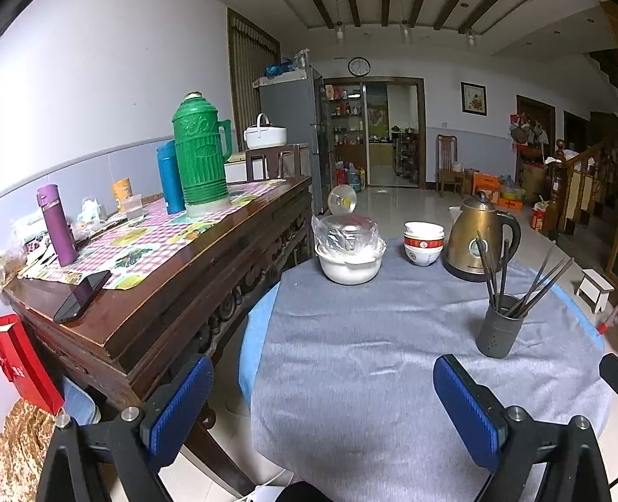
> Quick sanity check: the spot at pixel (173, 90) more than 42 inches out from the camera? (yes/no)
yes
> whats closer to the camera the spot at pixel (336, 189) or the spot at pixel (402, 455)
the spot at pixel (402, 455)
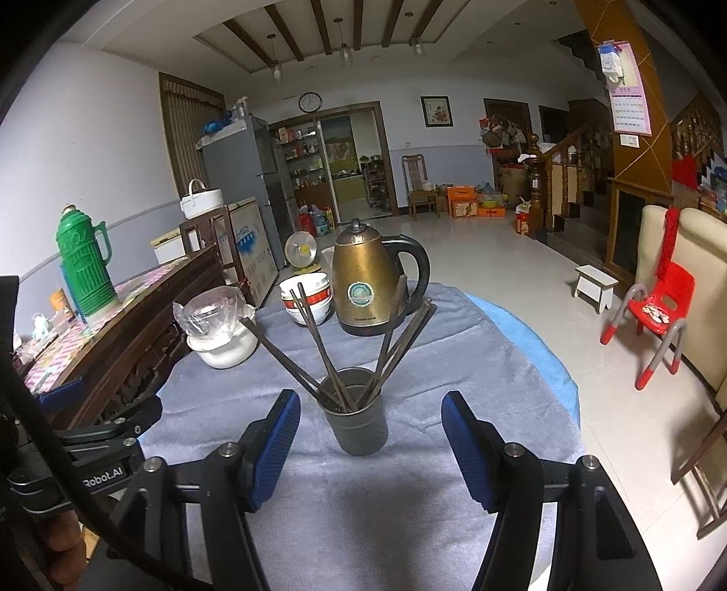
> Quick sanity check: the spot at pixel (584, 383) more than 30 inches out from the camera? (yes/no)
yes
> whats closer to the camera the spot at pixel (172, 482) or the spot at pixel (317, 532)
the spot at pixel (172, 482)
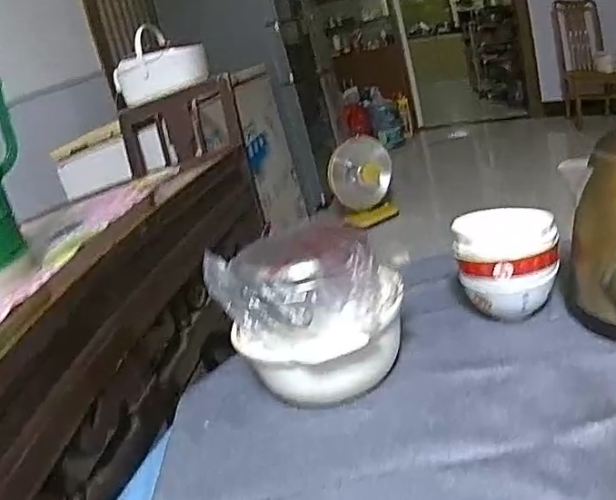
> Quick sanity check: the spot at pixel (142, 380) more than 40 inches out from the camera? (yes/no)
no
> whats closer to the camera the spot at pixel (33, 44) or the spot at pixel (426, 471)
the spot at pixel (426, 471)
